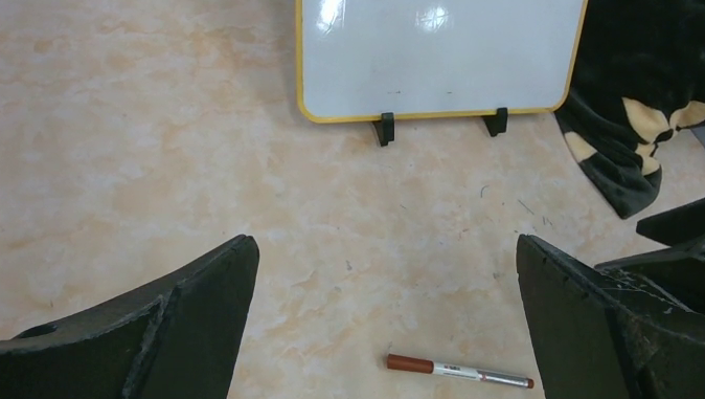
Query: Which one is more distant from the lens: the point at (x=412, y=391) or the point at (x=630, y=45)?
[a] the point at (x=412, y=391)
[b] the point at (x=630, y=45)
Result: [b]
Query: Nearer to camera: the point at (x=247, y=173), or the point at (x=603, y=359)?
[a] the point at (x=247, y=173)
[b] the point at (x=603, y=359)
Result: [b]
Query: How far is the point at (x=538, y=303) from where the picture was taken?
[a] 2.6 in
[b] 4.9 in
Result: [b]
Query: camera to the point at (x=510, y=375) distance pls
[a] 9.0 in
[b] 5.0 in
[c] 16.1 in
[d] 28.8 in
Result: [c]
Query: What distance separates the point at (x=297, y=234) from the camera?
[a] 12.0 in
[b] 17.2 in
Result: [b]
